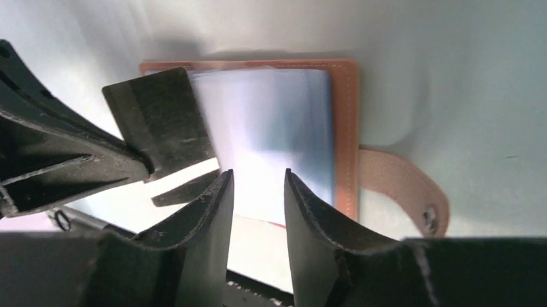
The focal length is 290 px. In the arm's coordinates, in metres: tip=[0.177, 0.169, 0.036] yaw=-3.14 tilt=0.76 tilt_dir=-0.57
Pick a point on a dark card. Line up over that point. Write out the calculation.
Dark card: at (161, 123)
Where the gripper would land: (278, 162)
Offset right in the image ≈ -0.073 m
Offset up in the image ≈ 0.011 m
Image right, in the arm's axes = (cos(yaw), sin(yaw)) = (cos(-3.14), sin(-3.14)) = (-1.000, -0.002)
Image up, in the arm's axes = (-sin(yaw), cos(yaw)) = (0.002, -1.000)
Move = offset right · image right + offset up · image up = -0.073 · (-1.000, -0.002) + 0.011 · (0.002, -1.000) = (0.073, -0.011) m
Target = tip + move = (0.177, 0.169) + (0.073, -0.011) = (0.250, 0.158) m
Distance to move = √(0.073² + (-0.011)²) = 0.074 m
Already lined up (within 0.02 m)? 0.074 ≥ 0.02, so no
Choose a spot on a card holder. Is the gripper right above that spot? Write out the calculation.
Card holder: at (270, 130)
Where the gripper would land: (278, 162)
Offset right in the image ≈ -0.006 m
Offset up in the image ≈ 0.018 m
Image right, in the arm's axes = (cos(yaw), sin(yaw)) = (cos(-3.14), sin(-3.14)) = (-1.000, -0.002)
Image up, in the arm's axes = (-sin(yaw), cos(yaw)) = (0.002, -1.000)
Move = offset right · image right + offset up · image up = -0.006 · (-1.000, -0.002) + 0.018 · (0.002, -1.000) = (0.006, -0.018) m
Target = tip + move = (0.177, 0.169) + (0.006, -0.018) = (0.183, 0.151) m
Distance to move = √(0.006² + (-0.018)²) = 0.019 m
Lined up (within 0.02 m)? 0.019 < 0.02, so yes
